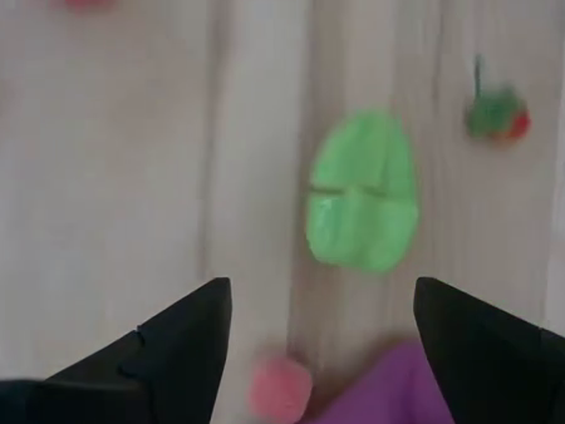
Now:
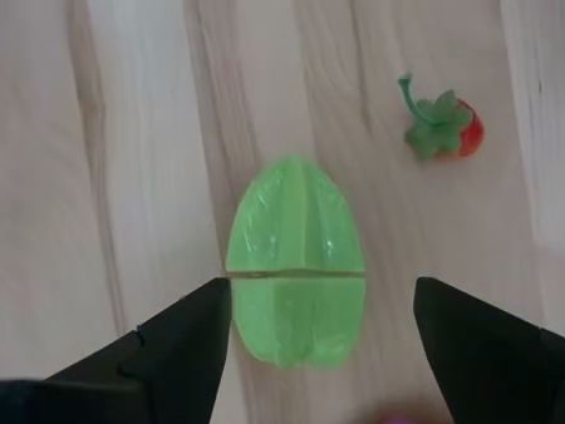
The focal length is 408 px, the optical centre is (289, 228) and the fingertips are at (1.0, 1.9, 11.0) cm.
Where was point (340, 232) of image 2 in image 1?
[403, 171]
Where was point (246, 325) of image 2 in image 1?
[314, 228]
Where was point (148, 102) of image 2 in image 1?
[265, 46]
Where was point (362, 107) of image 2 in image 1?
[434, 82]
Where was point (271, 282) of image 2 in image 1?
[341, 198]
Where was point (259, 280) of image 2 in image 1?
[331, 195]
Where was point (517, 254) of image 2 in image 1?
[535, 234]
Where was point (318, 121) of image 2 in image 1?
[396, 87]
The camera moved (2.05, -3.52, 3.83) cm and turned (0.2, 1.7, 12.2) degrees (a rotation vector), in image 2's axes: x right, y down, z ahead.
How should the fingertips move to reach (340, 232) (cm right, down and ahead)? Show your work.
Match in image 1: (403, 171)
Lens distortion: small
Corrected for the turn = (403, 171) rotated by (-0.2, -1.7, -12.2) degrees = (376, 152)
Parallax in y = 152 - 232 = -80 px
Pixels from centre = 152 - 228 = -76 px
Depth = (focal length * move down - pixels from centre * move ahead) / parallax = (408 * (-3.52) - (-76) * 3.83) / (-80) = (-1436.16 - (-291.08)) / (-80) = -1145.08 / (-80) = 14.3 cm
Right of the camera = (x - centre x) * depth / focal length = (340 - 289) * 14.3 / 408 = 1.8 cm
Down from the camera = (y - centre y) * depth / focal length = (232 - 228) * 14.3 / 408 = 0.1 cm
Offset = (right, down, depth) - fingertips = (1.8, 0.1, 14.3) - (1.0, 1.9, 11.0) = (0.8, -1.8, 3.3) cm
Between the fingers? no
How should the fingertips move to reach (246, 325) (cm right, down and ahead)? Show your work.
Match in image 1: (314, 228)
Lens distortion: small
Corrected for the turn = (314, 228) rotated by (-0.2, -1.7, -12.2) degrees = (302, 225)
Parallax in y = 225 - 325 = -100 px
Pixels from centre = 225 - 228 = -3 px
Depth = (focal length * move down - pixels from centre * move ahead) / parallax = (408 * (-3.52) - (-3) * 3.83) / (-100) = (-1436.16 - (-11.49)) / (-100) = -1424.67 / (-100) = 14.2 cm
Right of the camera = (x - centre x) * depth / focal length = (246 - 289) * 14.2 / 408 = -1.5 cm
Down from the camera = (y - centre y) * depth / focal length = (325 - 228) * 14.2 / 408 = 3.4 cm
Offset = (right, down, depth) - fingertips = (-1.5, 3.4, 14.2) - (1.0, 1.9, 11.0) = (-2.5, 1.5, 3.2) cm
Between the fingers? no
